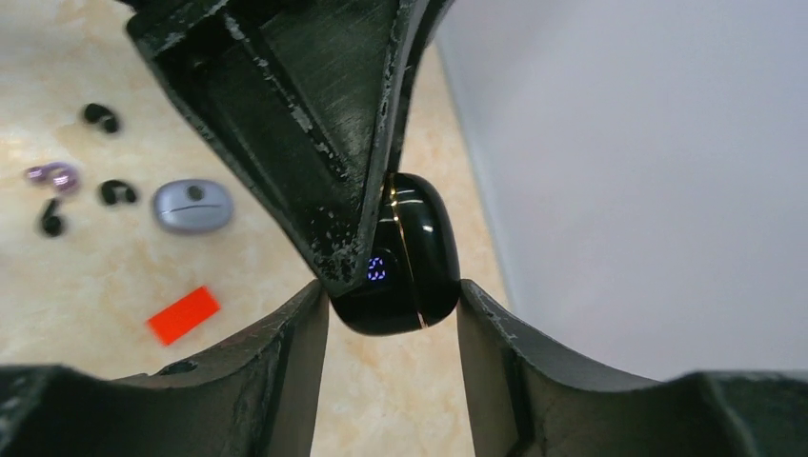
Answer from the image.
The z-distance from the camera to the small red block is 33cm.
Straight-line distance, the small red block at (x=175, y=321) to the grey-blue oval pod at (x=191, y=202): 10cm.
